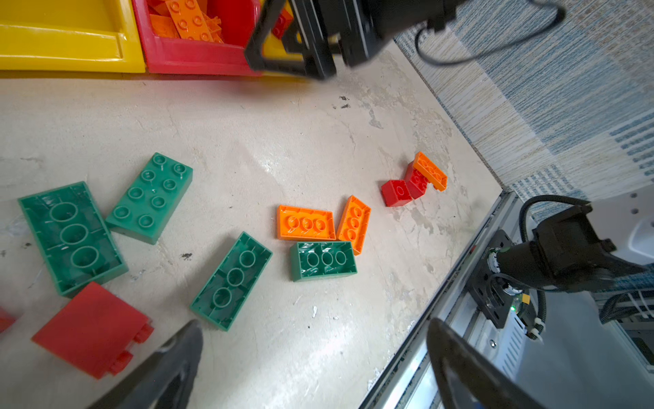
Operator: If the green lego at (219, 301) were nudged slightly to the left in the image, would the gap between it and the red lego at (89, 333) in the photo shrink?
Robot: yes
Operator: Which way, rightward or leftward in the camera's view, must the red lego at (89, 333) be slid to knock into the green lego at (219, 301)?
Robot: rightward
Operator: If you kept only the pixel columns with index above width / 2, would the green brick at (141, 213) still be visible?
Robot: no
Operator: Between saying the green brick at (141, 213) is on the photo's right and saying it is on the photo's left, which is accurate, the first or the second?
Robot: the second
